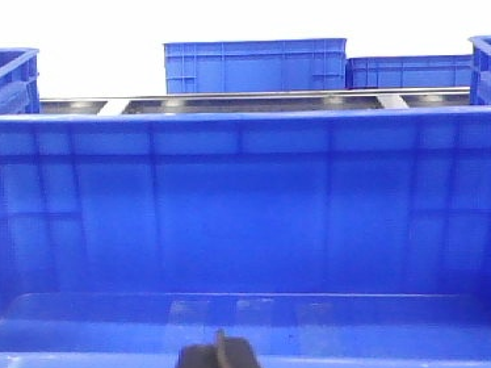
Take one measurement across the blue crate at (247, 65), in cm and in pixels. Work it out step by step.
Real size: about 42.2 cm
Edge pixels: (165, 68), (344, 63)
Apparent size = sqrt((344 - 165)^2 + (68 - 63)^2) = 179 px
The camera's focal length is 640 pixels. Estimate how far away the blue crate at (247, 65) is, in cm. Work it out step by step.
Distance from the camera = focal length * real size / apparent size = 640 * 42.2 / 179 = 150.9 cm
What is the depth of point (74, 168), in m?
0.522
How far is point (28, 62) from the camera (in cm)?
77.8
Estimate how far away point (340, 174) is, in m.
0.507
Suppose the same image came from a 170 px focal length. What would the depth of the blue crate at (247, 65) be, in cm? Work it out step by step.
Distance from the camera = focal length * real size / apparent size = 170 * 42.2 / 179 = 40.1 cm
